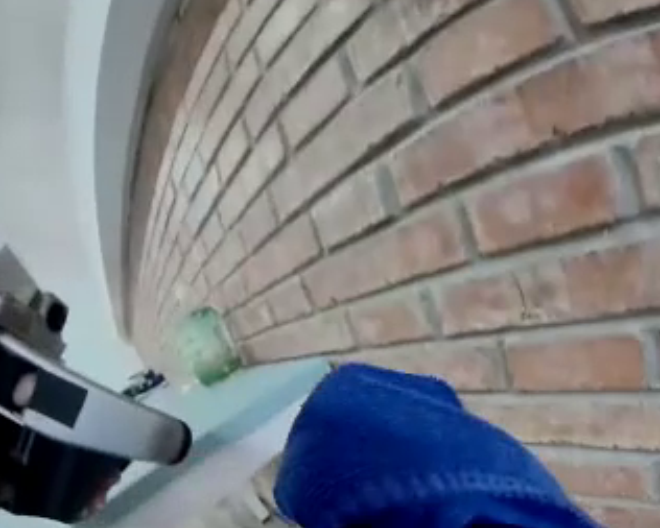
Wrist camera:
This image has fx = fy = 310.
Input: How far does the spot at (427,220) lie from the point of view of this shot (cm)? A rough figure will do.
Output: about 27cm
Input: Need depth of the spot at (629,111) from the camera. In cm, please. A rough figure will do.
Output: about 14cm
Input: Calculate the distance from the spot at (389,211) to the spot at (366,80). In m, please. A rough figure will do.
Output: about 0.12m
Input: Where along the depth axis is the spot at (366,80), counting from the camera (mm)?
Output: about 286mm
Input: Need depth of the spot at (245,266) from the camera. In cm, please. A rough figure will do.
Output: about 56cm
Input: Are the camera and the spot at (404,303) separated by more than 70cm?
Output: nope
